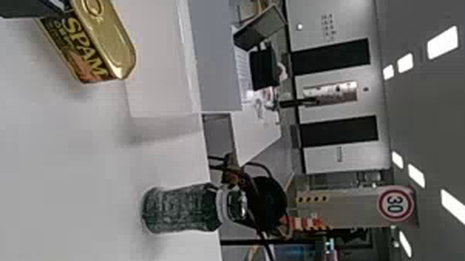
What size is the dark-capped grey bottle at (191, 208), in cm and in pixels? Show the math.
True span ≈ 13.8 cm
Opposite edges: (142, 210), (246, 206)
Apparent span = √((246 − 142)² + (210 − 206)²) = 104 px
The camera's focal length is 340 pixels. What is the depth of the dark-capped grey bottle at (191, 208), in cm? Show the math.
Depth = focal length × true span / apparent span = 340 × 13.8 / 104 = 45.1 cm
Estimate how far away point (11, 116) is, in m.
0.28
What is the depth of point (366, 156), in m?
7.65
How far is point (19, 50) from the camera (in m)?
0.29
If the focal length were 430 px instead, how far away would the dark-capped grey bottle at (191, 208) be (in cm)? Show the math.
Depth = focal length × true span / apparent span = 430 × 13.8 / 104 = 57.1 cm
